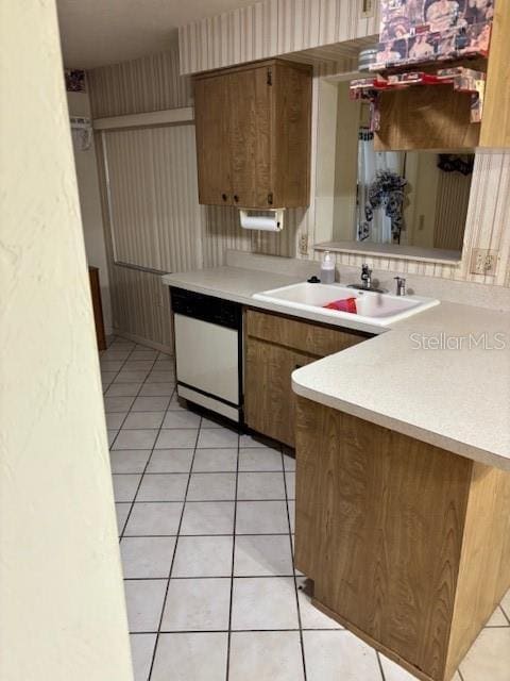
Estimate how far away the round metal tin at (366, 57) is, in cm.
191.0
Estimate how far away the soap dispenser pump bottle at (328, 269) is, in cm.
285.9
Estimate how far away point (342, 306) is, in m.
2.652
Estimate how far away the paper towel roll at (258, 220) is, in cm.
301.6
